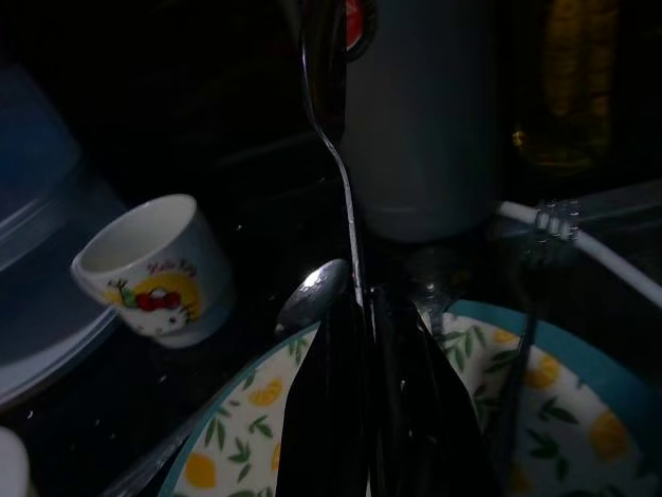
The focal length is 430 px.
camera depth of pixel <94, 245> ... 295 mm
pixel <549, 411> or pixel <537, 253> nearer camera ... pixel <549, 411>
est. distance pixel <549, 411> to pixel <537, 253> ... 154 mm
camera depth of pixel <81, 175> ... 337 mm
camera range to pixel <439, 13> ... 222 mm
